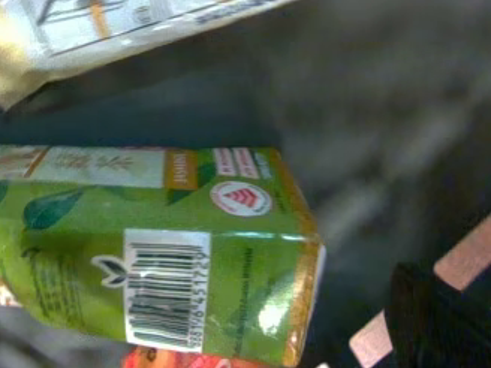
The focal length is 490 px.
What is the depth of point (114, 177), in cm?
12.5
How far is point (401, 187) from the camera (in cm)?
16.5
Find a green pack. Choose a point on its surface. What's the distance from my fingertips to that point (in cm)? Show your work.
Where the fingertips would meet: at (170, 292), depth ~ 9.5 cm
Green pack: at (148, 244), depth ~ 10.8 cm
Forward = object depth - fingertip depth = 10.8 - 9.5 = 1.3 cm
Right of the fingertips ~ -0.5 cm
Down from the fingertips ~ -0.6 cm
Total distance = sqrt(forward**2 + right**2 + down**2) = sqrt(1.3**2 + (-0.5)**2 + (-0.6)**2) = 1.5 cm
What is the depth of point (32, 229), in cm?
10.9
